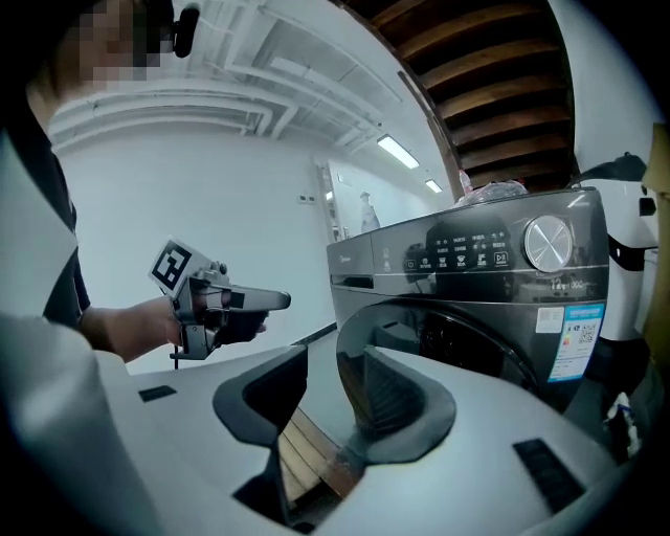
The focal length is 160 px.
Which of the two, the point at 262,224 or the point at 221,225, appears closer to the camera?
the point at 221,225

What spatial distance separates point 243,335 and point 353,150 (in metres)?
2.55

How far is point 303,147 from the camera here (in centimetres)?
158.2

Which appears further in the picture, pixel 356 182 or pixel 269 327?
pixel 356 182

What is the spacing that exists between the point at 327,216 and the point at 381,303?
160.2cm

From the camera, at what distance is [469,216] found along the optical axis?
16.9 centimetres

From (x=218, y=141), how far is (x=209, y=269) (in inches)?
66.43

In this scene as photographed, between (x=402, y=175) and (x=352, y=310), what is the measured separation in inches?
152.31

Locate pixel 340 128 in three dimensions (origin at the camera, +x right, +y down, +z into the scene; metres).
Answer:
(0.060, -1.811, 1.627)

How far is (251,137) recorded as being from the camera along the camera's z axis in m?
1.20

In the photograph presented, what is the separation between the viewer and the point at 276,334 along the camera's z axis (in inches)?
52.60

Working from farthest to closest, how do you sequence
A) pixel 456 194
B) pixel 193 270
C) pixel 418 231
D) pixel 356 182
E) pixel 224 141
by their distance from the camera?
pixel 356 182
pixel 456 194
pixel 224 141
pixel 418 231
pixel 193 270

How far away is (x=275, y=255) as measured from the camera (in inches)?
54.28

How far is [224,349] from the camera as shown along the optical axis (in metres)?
1.04

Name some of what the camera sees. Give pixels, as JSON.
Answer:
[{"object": "door", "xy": [472, 336]}]

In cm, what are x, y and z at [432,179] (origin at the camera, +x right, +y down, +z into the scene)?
(232.7, -216.3, 315.1)

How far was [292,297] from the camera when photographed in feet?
4.81

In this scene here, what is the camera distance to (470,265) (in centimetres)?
17.7
